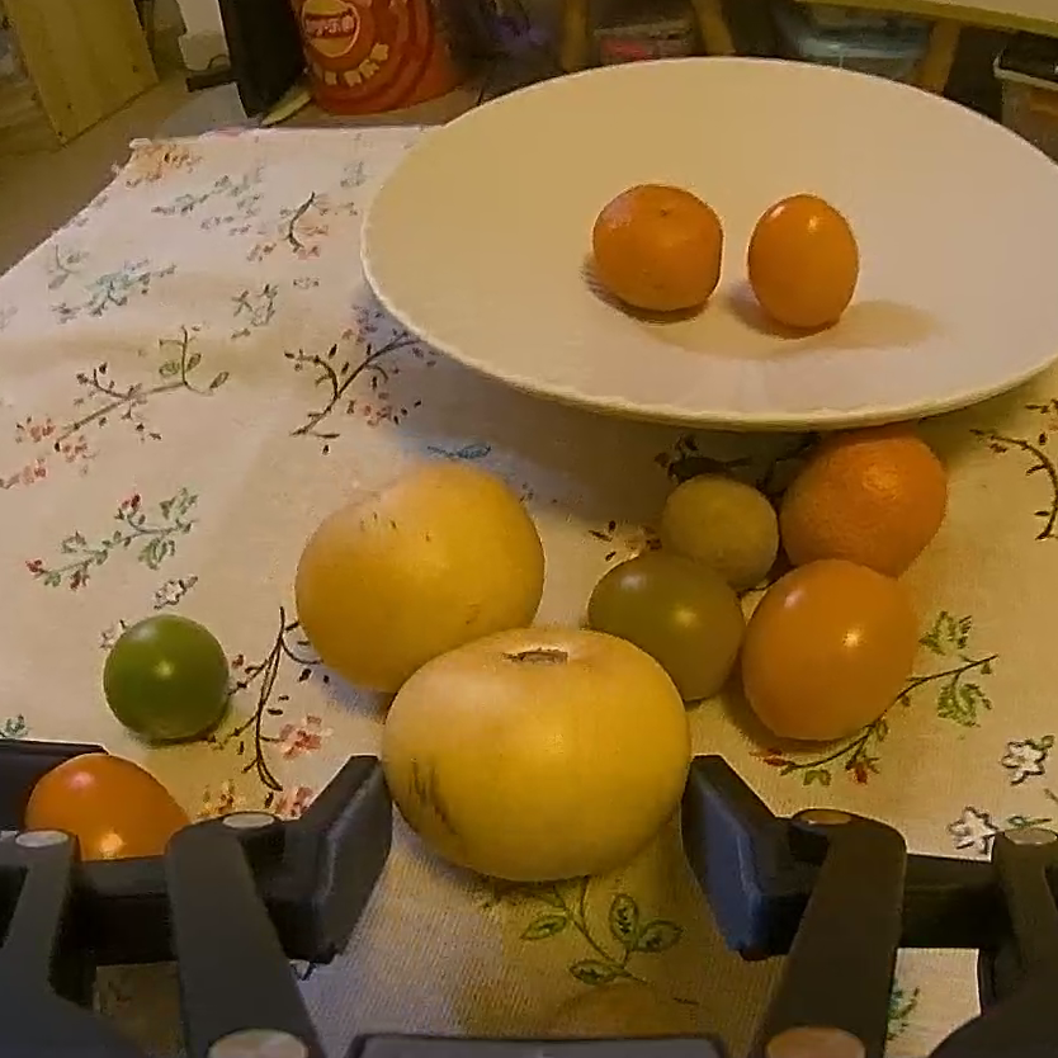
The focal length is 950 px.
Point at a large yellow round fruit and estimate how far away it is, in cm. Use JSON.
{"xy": [532, 754], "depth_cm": 13.1}
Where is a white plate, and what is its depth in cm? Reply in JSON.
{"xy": [983, 250], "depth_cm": 24.5}
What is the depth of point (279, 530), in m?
0.239
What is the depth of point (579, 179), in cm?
29.9
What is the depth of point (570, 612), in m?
0.210
